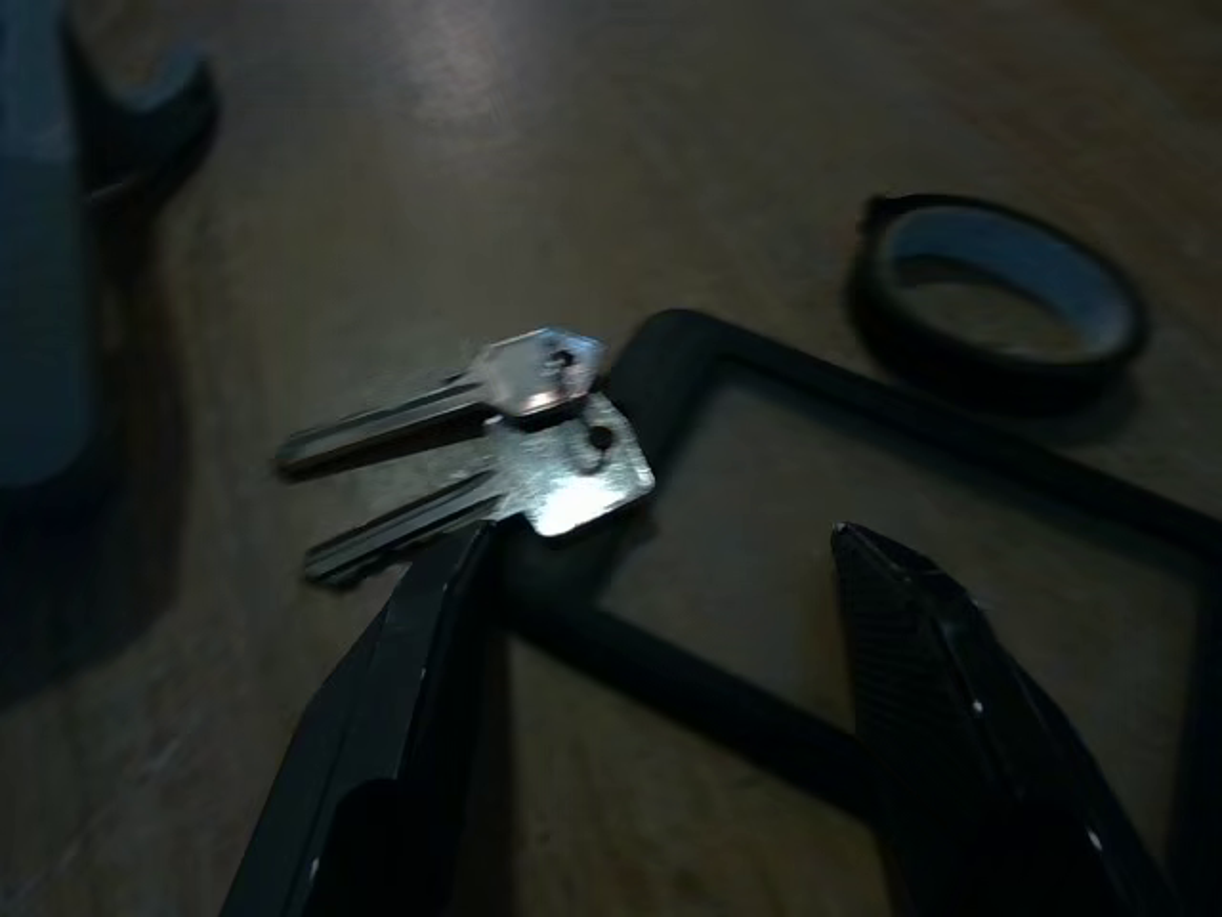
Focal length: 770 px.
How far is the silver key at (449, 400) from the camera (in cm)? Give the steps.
Real span ≈ 5.1 cm
Endpoints: (277, 451), (600, 356)
Apparent span = sqrt((600 - 277)^2 + (451 - 356)^2) = 337 px
Distance from the camera = focal length * real span / apparent span = 770 * 5.1 / 337 = 11.7 cm
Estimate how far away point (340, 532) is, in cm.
11.0
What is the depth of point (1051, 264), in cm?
14.0
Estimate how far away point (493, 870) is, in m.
0.09
